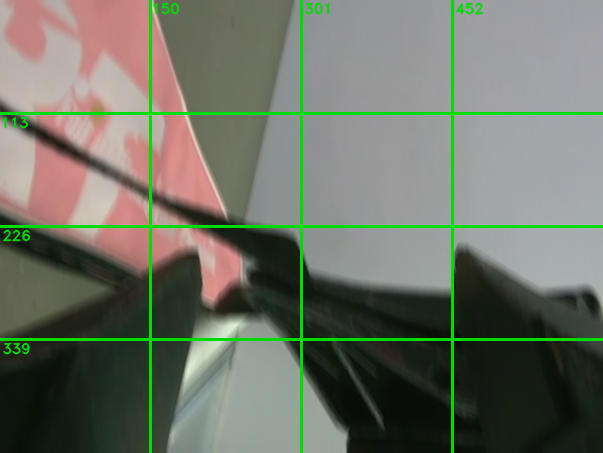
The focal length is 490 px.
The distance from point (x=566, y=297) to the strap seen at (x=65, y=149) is 0.253 m.
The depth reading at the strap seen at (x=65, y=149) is 0.269 m.
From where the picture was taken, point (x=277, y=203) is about 0.722 m away.
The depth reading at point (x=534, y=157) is 0.608 m.
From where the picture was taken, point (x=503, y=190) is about 0.628 m away.
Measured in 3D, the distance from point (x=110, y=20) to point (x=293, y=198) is 0.451 m.
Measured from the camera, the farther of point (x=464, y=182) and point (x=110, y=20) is point (x=464, y=182).
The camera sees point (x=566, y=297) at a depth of 0.174 m.
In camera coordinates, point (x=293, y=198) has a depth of 0.717 m.
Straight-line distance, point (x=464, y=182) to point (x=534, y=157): 0.092 m.
